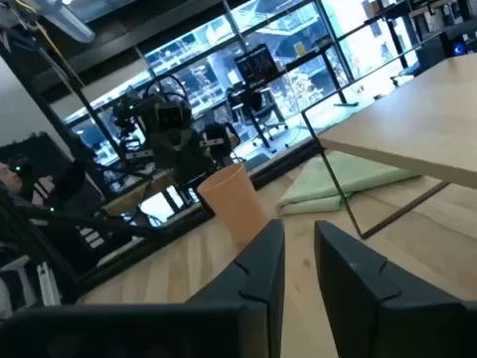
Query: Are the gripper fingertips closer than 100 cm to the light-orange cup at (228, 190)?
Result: yes
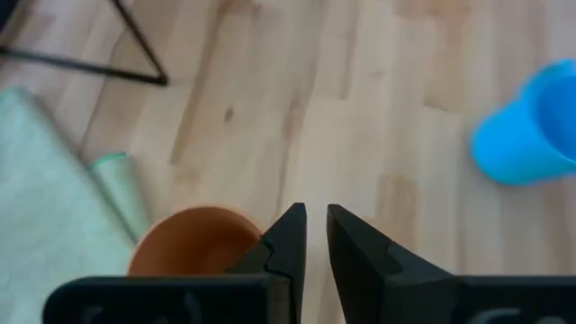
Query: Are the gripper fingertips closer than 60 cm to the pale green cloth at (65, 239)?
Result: yes
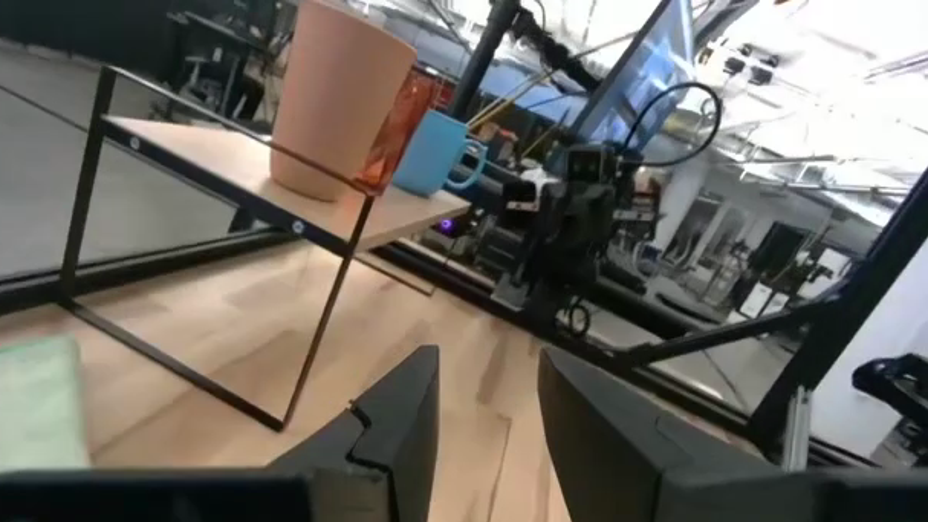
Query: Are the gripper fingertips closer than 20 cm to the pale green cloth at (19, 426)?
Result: no
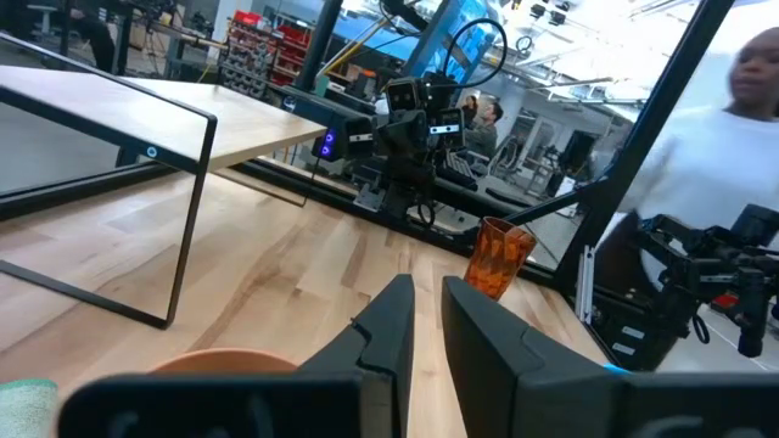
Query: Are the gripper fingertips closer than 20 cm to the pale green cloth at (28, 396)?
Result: no
